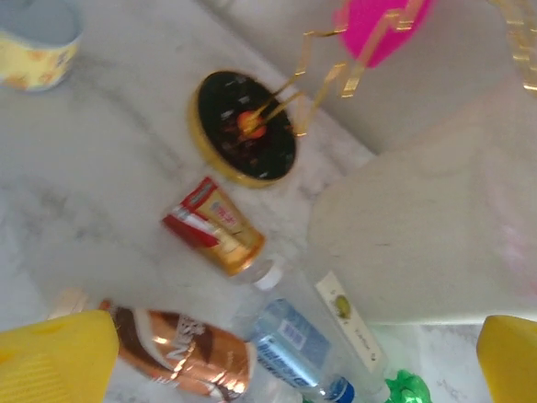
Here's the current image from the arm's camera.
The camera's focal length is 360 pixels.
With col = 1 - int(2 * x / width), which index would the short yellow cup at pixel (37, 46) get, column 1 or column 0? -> column 1
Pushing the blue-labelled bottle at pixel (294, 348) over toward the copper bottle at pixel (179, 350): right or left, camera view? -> left
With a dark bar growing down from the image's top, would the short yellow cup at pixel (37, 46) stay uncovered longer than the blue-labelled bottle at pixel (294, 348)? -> no
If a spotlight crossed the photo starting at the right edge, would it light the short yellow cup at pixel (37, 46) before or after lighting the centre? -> after
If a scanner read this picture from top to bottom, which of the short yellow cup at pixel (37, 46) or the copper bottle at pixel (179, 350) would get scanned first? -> the short yellow cup
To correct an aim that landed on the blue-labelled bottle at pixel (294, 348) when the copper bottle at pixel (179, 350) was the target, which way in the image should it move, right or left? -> left
